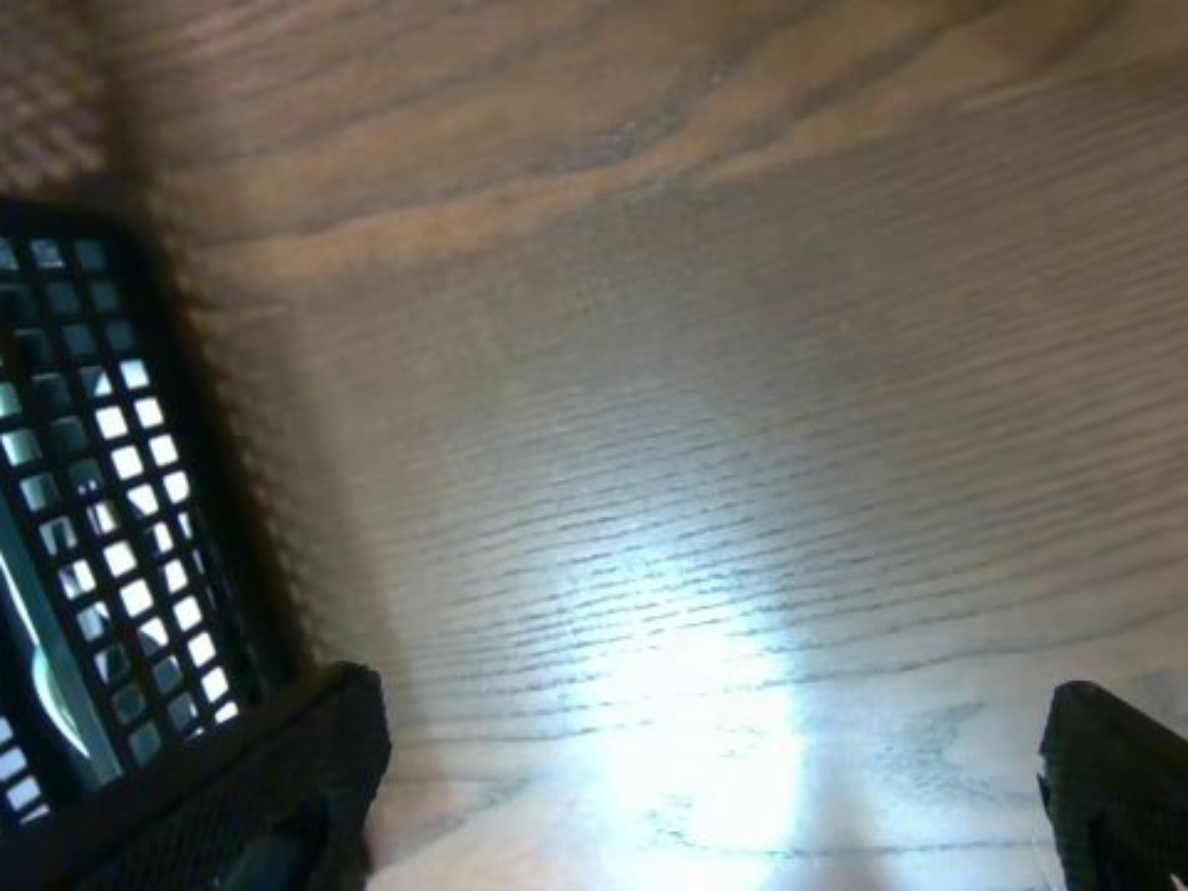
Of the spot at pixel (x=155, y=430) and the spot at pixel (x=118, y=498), the spot at pixel (x=118, y=498) is higher.
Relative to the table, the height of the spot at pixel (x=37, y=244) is 1.7 inches.
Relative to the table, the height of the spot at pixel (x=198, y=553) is 1.1 inches.
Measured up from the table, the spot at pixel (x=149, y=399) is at 0.9 inches.
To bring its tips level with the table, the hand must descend 6.3 inches.
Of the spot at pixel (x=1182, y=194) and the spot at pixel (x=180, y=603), the spot at pixel (x=180, y=603) is higher.
